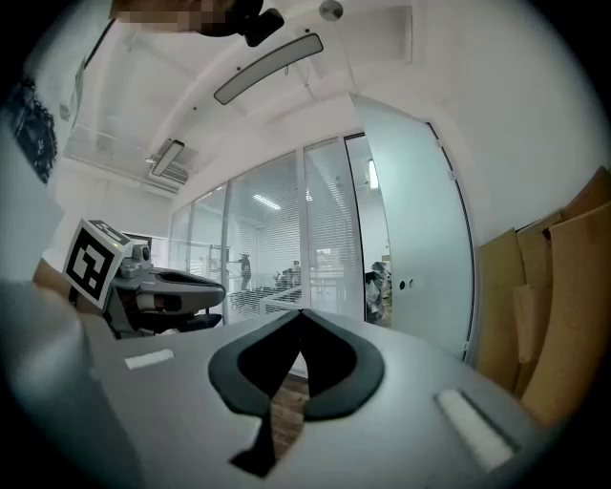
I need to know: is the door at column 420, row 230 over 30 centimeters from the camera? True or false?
true
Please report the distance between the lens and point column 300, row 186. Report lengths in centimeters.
128.0 centimeters
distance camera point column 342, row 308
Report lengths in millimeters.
1013 millimeters
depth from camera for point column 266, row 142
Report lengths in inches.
61.2 inches
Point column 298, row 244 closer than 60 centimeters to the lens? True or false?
false
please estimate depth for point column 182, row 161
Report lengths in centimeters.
258.9 centimeters
